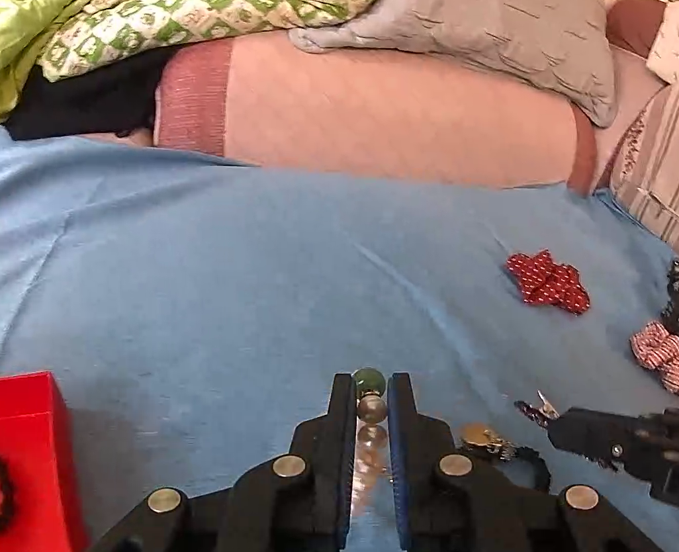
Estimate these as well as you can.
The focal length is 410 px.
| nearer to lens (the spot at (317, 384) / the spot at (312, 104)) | the spot at (317, 384) |
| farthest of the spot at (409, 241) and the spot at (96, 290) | the spot at (409, 241) |
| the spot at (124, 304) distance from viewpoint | 28.2 centimetres |
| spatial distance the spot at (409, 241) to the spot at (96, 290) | 31.3 centimetres |
